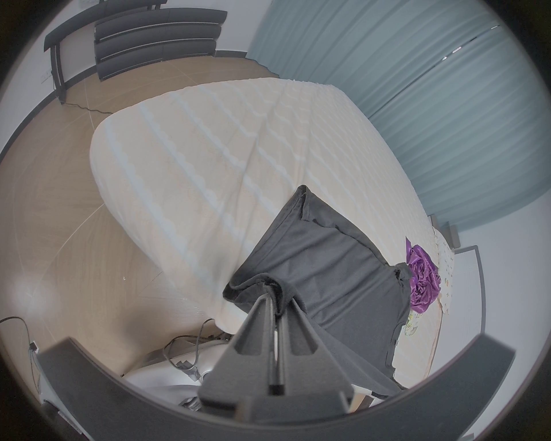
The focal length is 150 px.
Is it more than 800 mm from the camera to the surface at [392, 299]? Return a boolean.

False

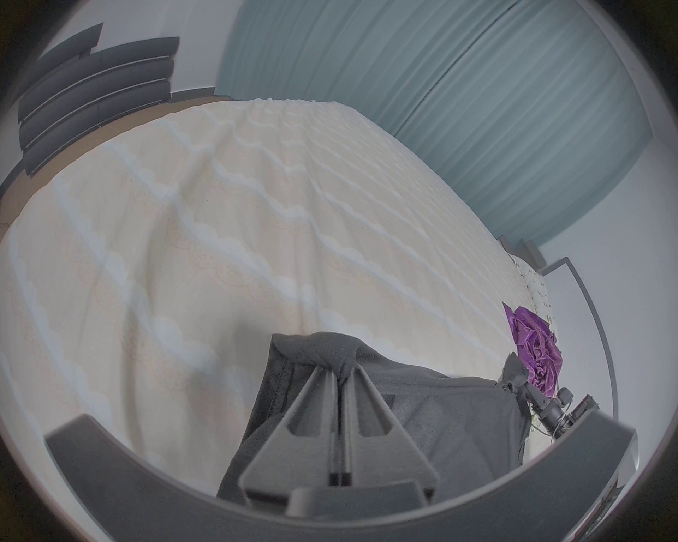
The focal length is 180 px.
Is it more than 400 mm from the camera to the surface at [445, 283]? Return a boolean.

False

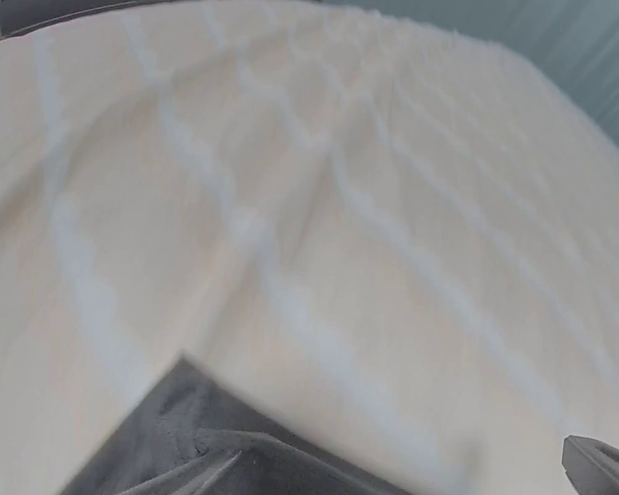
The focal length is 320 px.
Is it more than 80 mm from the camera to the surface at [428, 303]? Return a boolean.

True

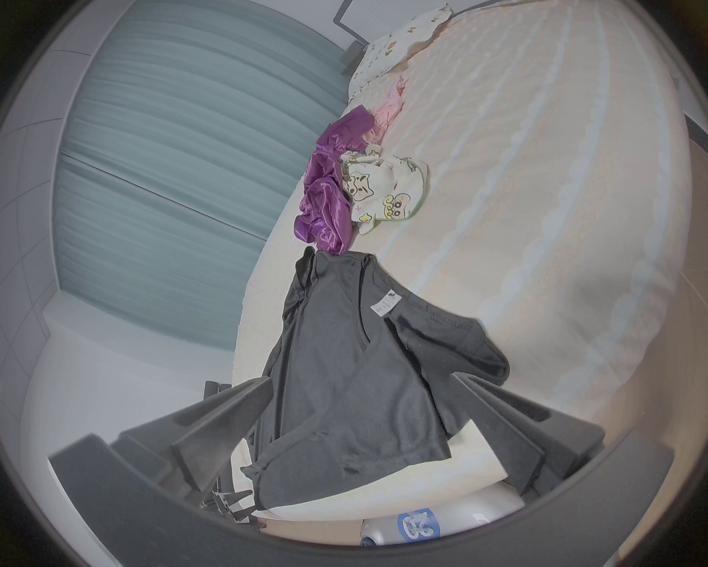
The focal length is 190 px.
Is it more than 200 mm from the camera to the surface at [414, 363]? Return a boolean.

False

